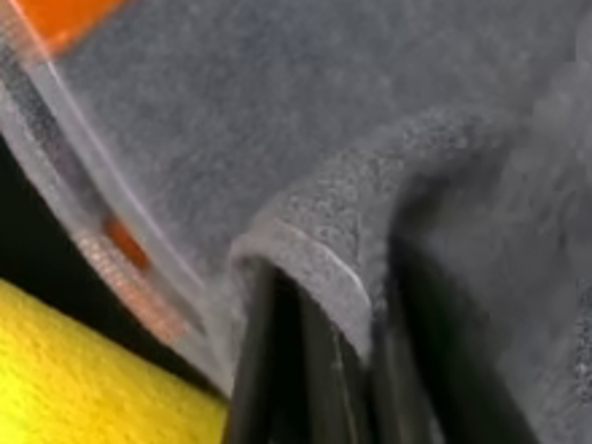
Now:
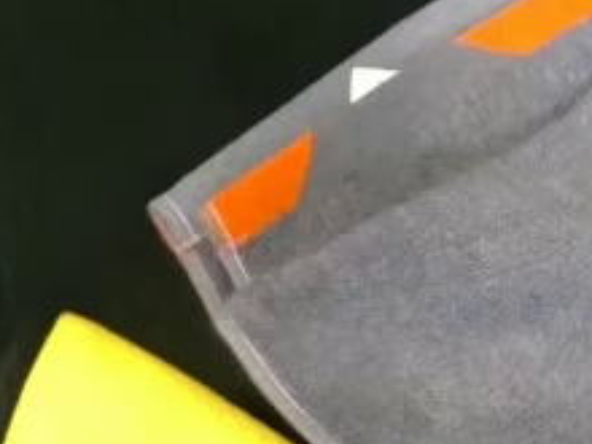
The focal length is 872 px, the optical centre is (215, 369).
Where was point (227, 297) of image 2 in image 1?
[43, 134]
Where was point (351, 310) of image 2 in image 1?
[235, 142]
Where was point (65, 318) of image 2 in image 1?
out of view
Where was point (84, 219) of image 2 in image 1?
out of view
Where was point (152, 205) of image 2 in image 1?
out of view
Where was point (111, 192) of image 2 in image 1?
out of view
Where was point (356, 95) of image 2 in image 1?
out of view
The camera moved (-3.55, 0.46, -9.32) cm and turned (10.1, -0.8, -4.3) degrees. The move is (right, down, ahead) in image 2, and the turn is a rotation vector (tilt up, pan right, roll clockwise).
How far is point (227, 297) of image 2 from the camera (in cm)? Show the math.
Match in image 1: (43, 134)
Lens distortion: small
Corrected for the turn = (43, 134) rotated by (-10.1, 0.8, 4.3) degrees = (73, 282)
Disparity in x = 73 - 227 = -154 px
Pixels from centre = 73 - 215 = -142 px
Depth = (focal length × move right - pixels from centre × move ahead) / disparity = (872 × (-3.55) - (-142) × (-9.32)) / (-154) = (-3095.6 - 1323.44) / (-154) = -4419.04 / (-154) = 28.7 cm
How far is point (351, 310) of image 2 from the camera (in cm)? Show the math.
Match in image 1: (235, 142)
Lens distortion: small
Corrected for the turn = (235, 142) rotated by (-10.1, 0.8, 4.3) degrees = (257, 303)
Disparity in x = 257 - 351 = -94 px
Pixels from centre = 257 - 215 = 42 px
Depth = (focal length × move right - pixels from centre × move ahead) / disparity = (872 × (-3.55) - 42 × (-9.32)) / (-94) = (-3095.6 - (-391.44)) / (-94) = -2704.16 / (-94) = 28.8 cm
